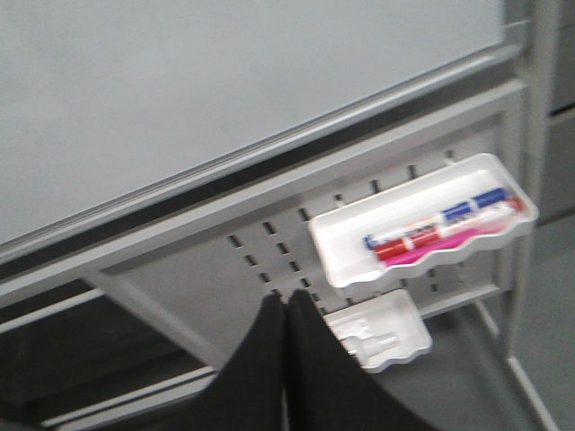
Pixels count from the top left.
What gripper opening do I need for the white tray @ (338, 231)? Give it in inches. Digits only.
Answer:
3.5
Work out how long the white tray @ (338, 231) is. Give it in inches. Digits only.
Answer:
7.8
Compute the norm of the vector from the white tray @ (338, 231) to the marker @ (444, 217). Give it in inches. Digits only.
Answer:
4.1
